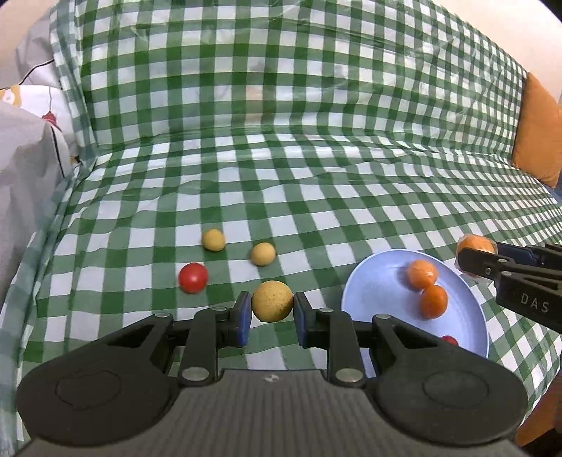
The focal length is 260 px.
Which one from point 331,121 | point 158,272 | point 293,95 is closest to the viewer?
point 158,272

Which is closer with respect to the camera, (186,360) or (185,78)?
(186,360)

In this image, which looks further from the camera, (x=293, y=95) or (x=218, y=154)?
(x=293, y=95)

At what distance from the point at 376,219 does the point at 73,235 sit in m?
0.433

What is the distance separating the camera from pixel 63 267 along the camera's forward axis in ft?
0.800

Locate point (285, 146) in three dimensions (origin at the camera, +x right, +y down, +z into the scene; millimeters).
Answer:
(20, -167, 472)

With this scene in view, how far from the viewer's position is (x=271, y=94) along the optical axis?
46.5 centimetres

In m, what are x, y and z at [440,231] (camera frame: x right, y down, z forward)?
(0.281, -0.007, 0.378)

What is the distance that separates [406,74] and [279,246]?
52.7 centimetres

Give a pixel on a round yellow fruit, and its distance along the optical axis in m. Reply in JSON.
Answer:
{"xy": [272, 301], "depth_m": 0.143}

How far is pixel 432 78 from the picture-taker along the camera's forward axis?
493 millimetres

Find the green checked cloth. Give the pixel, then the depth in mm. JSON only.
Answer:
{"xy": [316, 175], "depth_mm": 432}

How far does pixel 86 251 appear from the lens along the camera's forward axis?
0.266 meters

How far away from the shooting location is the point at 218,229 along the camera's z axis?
0.330 m

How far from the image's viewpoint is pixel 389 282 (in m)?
0.294

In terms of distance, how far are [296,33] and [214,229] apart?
41.0cm

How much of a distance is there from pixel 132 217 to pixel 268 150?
0.265 meters

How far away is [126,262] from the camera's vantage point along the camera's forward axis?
0.273 meters

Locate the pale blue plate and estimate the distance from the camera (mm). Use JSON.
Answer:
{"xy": [369, 295], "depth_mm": 278}

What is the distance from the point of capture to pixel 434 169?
513mm
